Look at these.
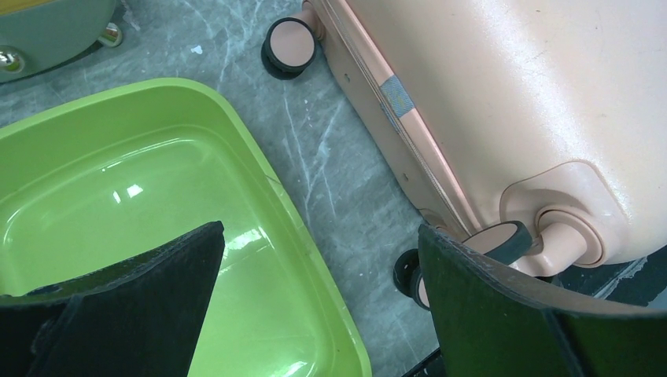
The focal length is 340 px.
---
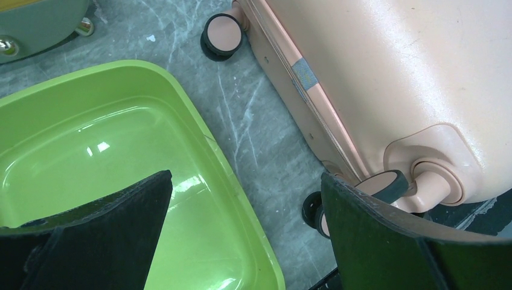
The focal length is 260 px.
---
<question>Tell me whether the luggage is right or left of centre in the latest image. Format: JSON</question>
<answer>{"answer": "right"}</answer>
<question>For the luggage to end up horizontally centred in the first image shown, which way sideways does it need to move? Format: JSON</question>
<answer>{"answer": "left"}</answer>
